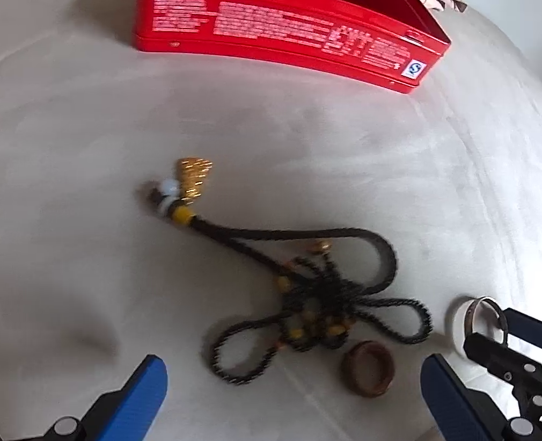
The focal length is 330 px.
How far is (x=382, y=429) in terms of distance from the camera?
0.136 meters

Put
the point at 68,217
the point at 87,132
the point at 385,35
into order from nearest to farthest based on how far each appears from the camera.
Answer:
the point at 68,217
the point at 87,132
the point at 385,35

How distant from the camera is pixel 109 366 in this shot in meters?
0.121

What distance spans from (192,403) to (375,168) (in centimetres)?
17.8

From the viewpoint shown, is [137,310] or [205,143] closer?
[137,310]

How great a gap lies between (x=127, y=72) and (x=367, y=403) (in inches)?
9.87

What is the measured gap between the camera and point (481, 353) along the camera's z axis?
0.151m

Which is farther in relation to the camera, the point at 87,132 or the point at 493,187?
the point at 493,187

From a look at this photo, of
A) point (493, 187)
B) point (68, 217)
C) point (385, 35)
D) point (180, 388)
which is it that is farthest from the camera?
point (493, 187)

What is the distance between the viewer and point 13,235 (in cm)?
13.3

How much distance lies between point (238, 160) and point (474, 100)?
316mm

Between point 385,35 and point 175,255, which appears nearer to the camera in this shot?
point 175,255

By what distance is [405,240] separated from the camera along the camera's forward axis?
0.635ft

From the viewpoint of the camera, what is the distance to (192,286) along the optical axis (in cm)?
14.8

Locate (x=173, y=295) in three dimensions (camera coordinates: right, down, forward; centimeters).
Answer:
(-4.5, 3.3, 14.3)

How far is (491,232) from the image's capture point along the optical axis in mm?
226

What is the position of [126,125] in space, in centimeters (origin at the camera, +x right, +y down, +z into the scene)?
(-8.6, -5.9, 17.8)

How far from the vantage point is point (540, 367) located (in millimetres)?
116

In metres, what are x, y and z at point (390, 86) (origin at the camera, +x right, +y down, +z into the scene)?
(0.103, -0.123, 0.265)

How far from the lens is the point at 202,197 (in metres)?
0.170

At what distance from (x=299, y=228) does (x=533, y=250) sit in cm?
23.9

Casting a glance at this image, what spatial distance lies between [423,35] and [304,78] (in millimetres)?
103

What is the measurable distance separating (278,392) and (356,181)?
0.133 metres
